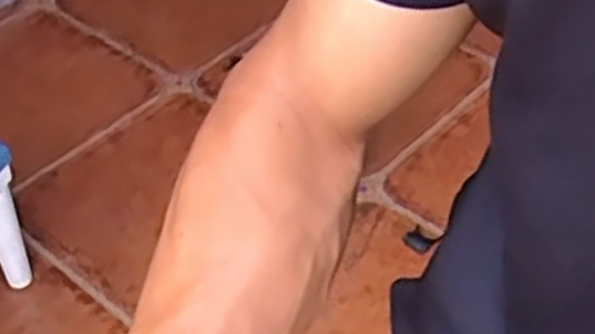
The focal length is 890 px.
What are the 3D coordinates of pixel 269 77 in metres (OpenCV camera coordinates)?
(-0.013, -0.041, 0.404)

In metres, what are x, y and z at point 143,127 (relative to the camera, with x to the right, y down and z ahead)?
(-0.300, -0.077, 1.708)

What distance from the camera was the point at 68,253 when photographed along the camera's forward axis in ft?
4.762

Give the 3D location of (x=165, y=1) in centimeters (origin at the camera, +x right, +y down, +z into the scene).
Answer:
(-30.4, -38.1, 202.2)

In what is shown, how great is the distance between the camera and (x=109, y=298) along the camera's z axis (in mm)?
1418

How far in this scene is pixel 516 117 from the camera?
30.9 centimetres

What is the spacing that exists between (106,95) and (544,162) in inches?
60.76

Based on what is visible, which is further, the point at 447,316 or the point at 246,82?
the point at 447,316

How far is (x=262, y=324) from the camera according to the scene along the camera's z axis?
1.251 feet

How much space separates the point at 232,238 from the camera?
1.278 ft

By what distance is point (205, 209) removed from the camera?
1.304ft

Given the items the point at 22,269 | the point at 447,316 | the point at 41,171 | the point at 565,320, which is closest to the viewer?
the point at 565,320

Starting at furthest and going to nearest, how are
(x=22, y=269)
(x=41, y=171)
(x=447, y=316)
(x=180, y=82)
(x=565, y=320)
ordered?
(x=180, y=82)
(x=41, y=171)
(x=22, y=269)
(x=447, y=316)
(x=565, y=320)

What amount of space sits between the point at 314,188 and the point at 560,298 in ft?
0.381

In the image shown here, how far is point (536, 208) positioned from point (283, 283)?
11.8cm

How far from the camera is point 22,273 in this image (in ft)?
4.660

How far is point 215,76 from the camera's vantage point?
1.836m

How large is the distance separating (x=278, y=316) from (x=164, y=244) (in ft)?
0.201

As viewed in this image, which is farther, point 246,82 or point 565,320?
point 246,82

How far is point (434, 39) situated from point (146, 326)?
17.0 cm

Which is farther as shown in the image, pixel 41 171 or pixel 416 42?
pixel 41 171

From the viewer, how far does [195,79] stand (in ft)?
5.896

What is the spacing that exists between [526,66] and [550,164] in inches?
1.39
